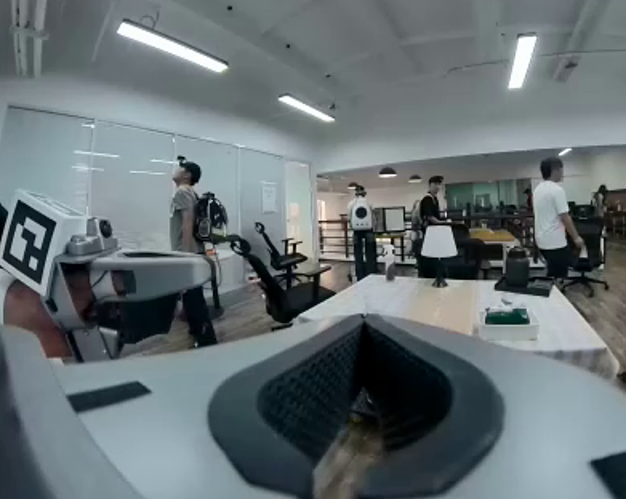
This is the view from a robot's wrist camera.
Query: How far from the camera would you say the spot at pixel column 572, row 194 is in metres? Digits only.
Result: 3.47
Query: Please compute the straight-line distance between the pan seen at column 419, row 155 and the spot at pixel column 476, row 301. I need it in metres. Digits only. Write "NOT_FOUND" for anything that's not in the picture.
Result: NOT_FOUND
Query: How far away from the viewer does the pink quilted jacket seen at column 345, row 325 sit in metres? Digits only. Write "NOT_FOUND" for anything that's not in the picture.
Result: NOT_FOUND
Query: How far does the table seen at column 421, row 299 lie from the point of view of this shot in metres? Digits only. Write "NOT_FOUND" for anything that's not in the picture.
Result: 1.20
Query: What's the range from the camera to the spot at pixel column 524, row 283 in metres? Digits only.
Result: 1.02
